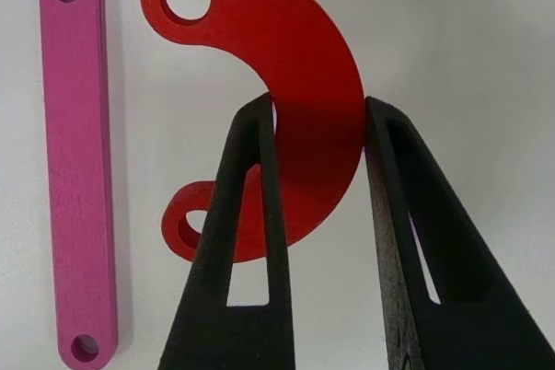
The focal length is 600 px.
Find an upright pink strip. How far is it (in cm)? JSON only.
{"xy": [76, 165], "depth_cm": 18.4}
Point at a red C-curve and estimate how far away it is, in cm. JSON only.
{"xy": [266, 17], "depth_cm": 12.1}
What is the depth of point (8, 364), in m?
0.195
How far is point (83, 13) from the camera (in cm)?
18.1
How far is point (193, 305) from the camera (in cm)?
8.0
